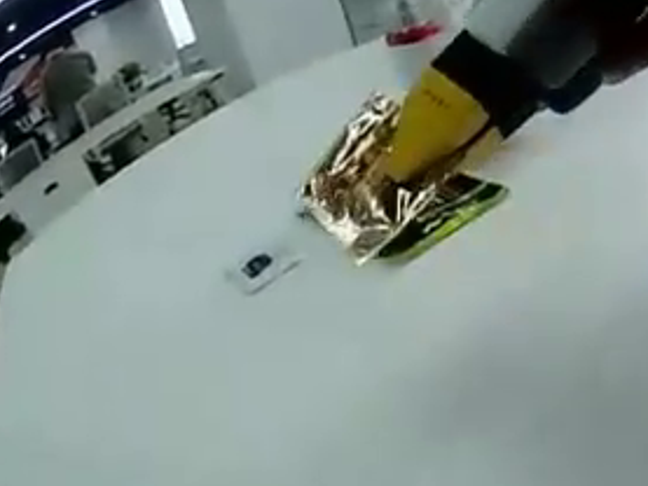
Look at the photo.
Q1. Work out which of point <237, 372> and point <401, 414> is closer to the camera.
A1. Point <401, 414>

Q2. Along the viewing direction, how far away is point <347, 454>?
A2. 8.5 inches

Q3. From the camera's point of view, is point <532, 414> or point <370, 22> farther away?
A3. Point <370, 22>

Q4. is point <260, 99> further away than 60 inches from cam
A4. No

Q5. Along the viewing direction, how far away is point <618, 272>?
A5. 9.8 inches

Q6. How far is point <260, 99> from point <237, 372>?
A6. 34.1 inches

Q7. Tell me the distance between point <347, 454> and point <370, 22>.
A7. 152.5 inches

